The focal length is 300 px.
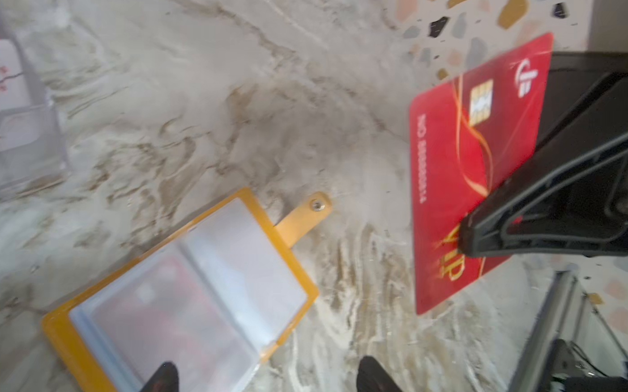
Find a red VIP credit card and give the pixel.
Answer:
(466,166)

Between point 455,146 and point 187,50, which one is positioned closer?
point 455,146

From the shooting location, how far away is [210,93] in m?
0.280

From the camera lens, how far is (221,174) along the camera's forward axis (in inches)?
9.78

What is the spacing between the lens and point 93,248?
0.166 m

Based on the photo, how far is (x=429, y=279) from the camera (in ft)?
0.402

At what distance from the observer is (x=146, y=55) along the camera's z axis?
25.2 cm

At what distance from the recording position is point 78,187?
0.571ft

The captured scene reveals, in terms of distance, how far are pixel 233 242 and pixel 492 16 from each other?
687mm

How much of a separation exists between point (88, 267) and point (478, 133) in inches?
7.90

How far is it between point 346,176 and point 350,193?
0.020 meters

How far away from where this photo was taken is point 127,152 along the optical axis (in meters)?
0.205

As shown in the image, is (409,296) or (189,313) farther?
(409,296)

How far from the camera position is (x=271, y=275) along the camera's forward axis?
228 millimetres

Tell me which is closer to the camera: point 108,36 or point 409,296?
point 108,36

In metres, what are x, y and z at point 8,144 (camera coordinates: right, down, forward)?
(-0.178, -0.029, 0.152)

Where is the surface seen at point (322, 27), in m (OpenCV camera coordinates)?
(0.010, -0.242, 0.484)

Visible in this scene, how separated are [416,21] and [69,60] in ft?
2.357
